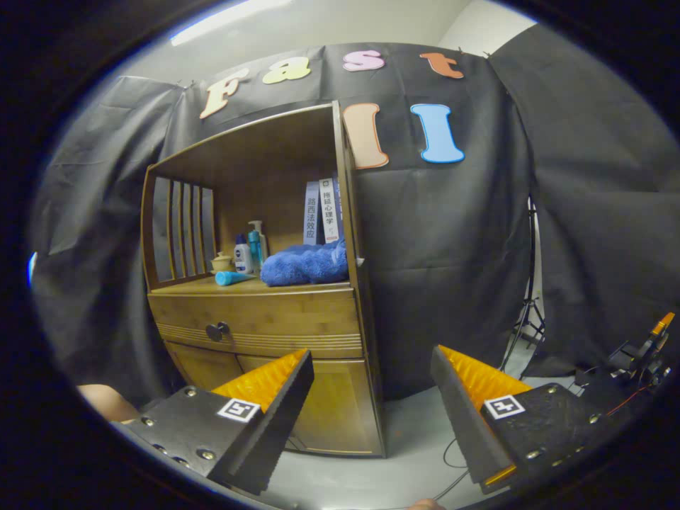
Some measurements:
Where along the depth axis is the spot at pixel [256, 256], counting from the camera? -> 726 mm.
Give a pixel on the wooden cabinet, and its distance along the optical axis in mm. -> [263, 333], 400 mm
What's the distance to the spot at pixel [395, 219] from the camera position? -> 730 mm.
